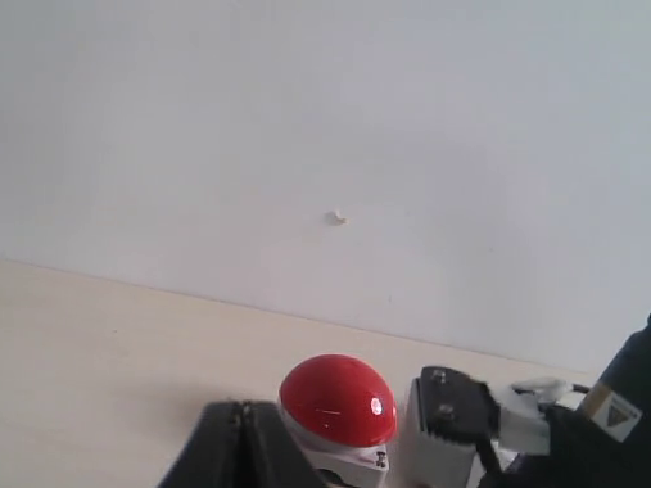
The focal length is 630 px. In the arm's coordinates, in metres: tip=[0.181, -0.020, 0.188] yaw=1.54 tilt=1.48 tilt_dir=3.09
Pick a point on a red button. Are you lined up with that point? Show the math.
Red button: at (338, 396)
Spot straight below the gripper: below the image
Offset right in the image ~ 0.109 m
Offset up in the image ~ 0.272 m
Image right, in the arm's axes = (cos(yaw), sin(yaw)) = (cos(1.54), sin(1.54)) = (0.031, 1.000)
Image up, in the arm's axes = (-sin(yaw), cos(yaw)) = (-1.000, 0.031)
Move = offset right * image right + offset up * image up = 0.109 * (0.031, 1.000) + 0.272 * (-1.000, 0.031) = (-0.269, 0.117) m
Goal = tip + move = (0.181, -0.020) + (-0.269, 0.117) = (-0.088, 0.097) m
Length of the move = sqrt((-0.269)**2 + 0.117**2) = 0.293 m
Lined up (within 0.02 m)? 0.293 >= 0.02, so no
